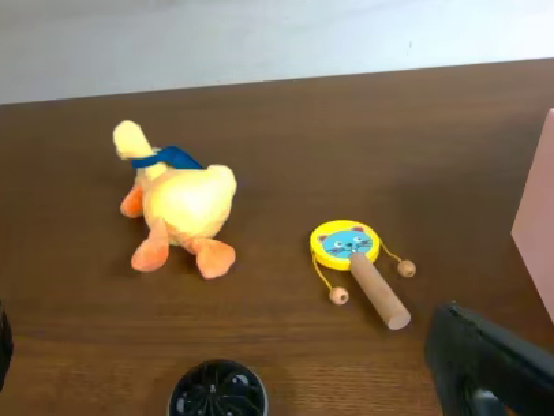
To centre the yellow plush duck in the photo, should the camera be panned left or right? Left
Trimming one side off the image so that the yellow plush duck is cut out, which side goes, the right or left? Left
